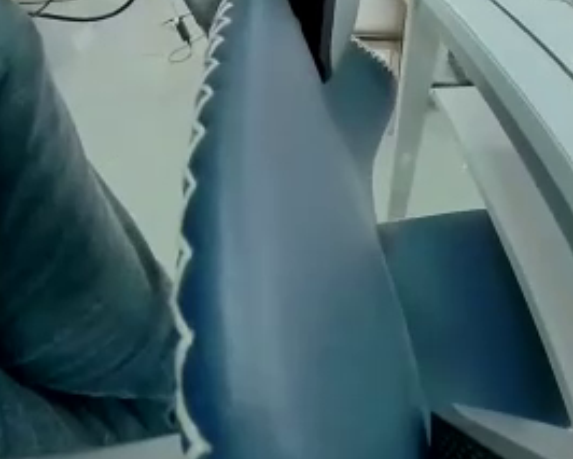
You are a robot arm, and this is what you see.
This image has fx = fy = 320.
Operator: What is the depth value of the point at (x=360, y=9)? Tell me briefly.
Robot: The point at (x=360, y=9) lies at roughly 40 in from the camera.
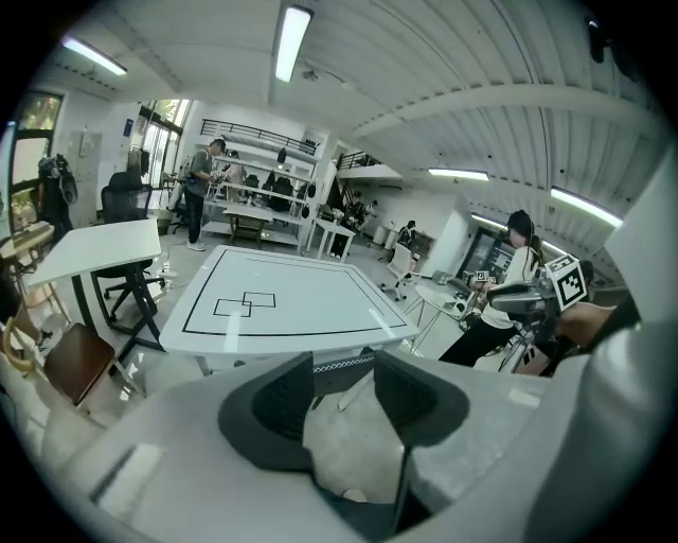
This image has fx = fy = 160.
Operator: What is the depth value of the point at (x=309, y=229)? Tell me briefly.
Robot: The point at (x=309, y=229) lies at roughly 131 in from the camera.
